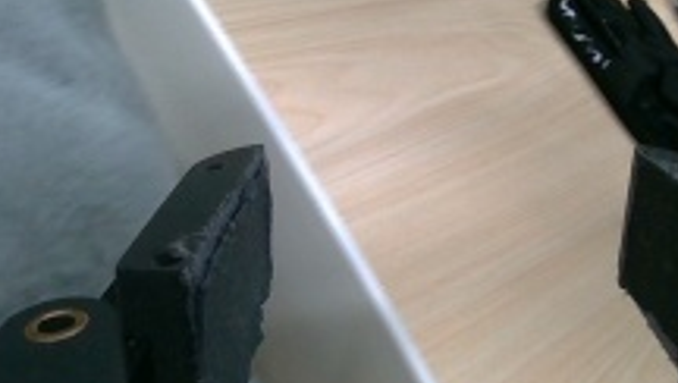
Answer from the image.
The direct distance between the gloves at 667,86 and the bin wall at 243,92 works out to 0.311 m.
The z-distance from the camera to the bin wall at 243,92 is 0.162 m.
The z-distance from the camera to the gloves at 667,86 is 0.384 m.
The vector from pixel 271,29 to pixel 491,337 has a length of 0.164 m.
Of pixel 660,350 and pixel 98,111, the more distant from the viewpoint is pixel 660,350.
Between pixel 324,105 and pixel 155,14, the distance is 0.124 m.
